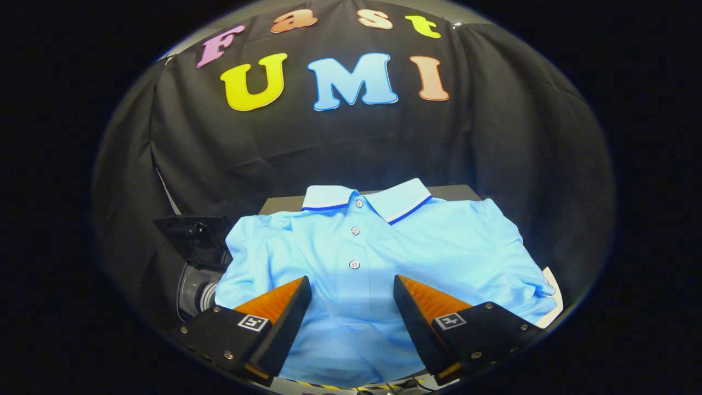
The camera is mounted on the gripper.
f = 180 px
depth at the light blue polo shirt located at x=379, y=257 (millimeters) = 163
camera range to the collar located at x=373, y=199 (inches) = 9.1
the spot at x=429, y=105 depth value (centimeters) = 64.0
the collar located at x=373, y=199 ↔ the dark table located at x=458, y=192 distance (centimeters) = 15.7
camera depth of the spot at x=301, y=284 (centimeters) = 12.8
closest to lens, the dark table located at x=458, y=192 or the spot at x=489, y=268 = spot at x=489, y=268
